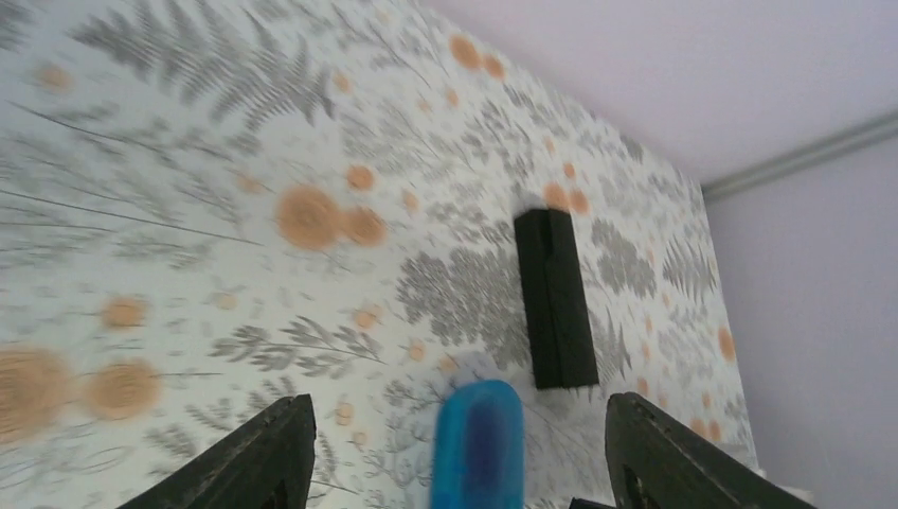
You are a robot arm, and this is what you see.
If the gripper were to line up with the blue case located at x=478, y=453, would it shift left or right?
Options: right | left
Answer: right
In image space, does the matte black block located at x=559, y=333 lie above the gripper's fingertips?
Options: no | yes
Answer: yes
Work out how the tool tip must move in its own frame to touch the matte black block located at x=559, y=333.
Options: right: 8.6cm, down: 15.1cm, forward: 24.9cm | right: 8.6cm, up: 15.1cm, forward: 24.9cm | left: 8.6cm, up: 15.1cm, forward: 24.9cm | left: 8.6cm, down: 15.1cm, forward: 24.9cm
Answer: right: 8.6cm, down: 15.1cm, forward: 24.9cm
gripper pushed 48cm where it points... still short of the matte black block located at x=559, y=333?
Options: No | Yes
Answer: No
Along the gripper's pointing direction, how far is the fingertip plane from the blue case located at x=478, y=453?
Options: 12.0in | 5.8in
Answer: 5.8in
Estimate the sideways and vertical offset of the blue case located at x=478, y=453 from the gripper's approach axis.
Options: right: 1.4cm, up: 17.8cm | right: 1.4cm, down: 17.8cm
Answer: right: 1.4cm, down: 17.8cm
